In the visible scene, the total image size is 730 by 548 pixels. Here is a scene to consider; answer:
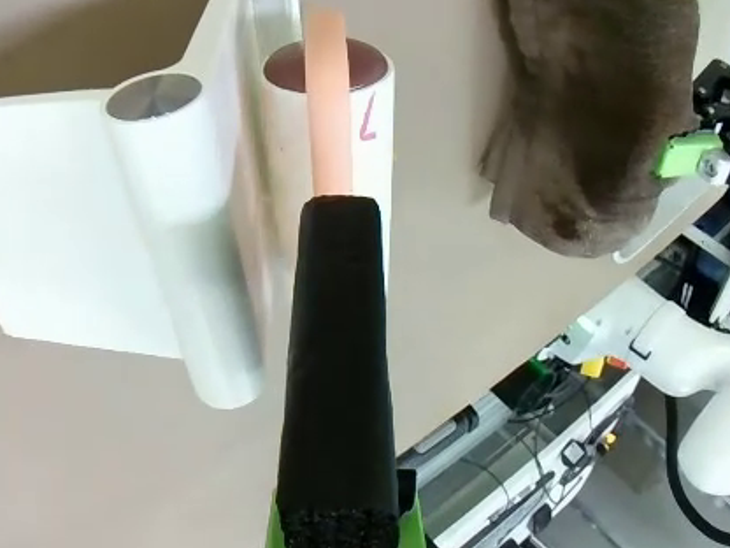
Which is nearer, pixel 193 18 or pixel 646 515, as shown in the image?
pixel 193 18

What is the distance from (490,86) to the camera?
0.346 meters

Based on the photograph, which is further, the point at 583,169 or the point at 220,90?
the point at 583,169

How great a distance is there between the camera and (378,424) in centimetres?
10.6

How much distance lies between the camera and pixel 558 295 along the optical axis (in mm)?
585

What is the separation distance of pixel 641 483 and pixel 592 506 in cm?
31.0

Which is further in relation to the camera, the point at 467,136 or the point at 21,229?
the point at 467,136

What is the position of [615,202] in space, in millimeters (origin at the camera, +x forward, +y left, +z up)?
(317, -132, 39)

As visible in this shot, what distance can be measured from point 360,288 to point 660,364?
0.816 metres

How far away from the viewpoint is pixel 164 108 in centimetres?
13.1

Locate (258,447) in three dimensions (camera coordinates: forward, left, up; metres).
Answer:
(0.393, 0.068, -0.111)

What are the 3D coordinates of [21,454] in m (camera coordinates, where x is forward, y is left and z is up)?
(0.262, 0.163, -0.083)

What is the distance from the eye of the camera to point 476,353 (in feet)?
1.753

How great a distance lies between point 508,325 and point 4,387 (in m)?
0.416

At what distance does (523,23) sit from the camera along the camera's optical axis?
30.5 cm

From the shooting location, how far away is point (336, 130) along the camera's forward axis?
0.157m

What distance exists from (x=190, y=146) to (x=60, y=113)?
0.043 meters

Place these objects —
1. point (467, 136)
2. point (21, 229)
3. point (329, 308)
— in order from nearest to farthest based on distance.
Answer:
point (329, 308), point (21, 229), point (467, 136)

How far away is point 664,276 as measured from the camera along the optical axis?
6.844ft

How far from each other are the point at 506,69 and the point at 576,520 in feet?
9.616

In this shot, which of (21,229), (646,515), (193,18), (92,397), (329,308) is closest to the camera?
(329,308)

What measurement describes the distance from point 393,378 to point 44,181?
1.094 feet

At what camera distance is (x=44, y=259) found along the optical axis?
0.188 m
